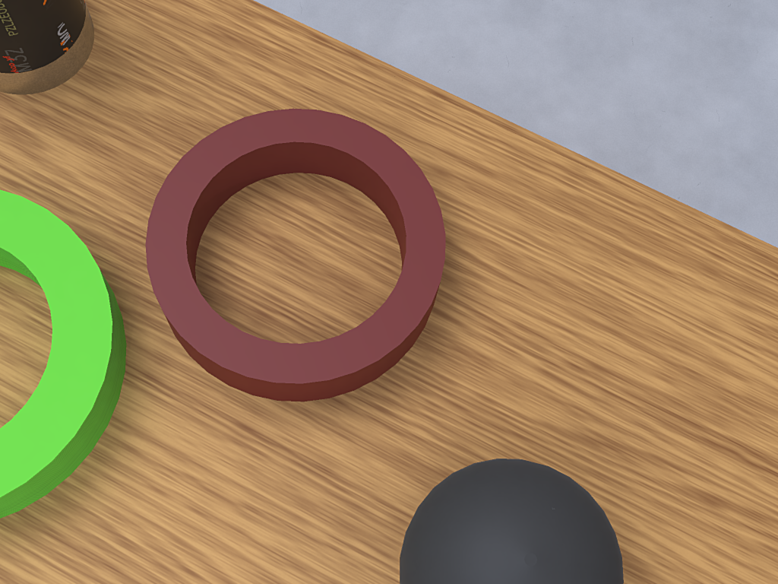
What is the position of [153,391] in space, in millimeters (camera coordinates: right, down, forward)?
(-82, 35, 346)

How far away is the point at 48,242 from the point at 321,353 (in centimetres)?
10.1

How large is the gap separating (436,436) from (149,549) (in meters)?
0.103

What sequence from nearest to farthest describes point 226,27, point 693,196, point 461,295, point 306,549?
point 306,549
point 461,295
point 226,27
point 693,196

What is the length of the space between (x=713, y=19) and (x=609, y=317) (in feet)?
1.724

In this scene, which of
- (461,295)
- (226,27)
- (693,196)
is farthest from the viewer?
(693,196)

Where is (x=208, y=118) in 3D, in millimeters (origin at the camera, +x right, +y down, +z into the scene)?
(-70, -67, 385)

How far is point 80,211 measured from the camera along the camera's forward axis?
0.369 m

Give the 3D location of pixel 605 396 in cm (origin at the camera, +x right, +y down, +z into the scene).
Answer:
(7.7, 3.7, 35.4)

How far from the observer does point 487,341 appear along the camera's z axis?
0.359 m

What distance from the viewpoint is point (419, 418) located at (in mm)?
348

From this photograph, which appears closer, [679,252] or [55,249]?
[55,249]

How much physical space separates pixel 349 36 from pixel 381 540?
1.732ft

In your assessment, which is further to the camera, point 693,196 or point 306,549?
point 693,196

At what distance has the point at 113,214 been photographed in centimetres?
36.9

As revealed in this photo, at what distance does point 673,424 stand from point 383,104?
0.164 m

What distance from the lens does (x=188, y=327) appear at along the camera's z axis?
1.082 ft

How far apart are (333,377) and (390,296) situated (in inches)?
1.35

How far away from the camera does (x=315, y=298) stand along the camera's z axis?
14.23 inches

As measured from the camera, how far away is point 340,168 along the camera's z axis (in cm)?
36.9

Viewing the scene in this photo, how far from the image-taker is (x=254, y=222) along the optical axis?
1.216ft

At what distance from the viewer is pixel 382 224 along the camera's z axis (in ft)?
1.224
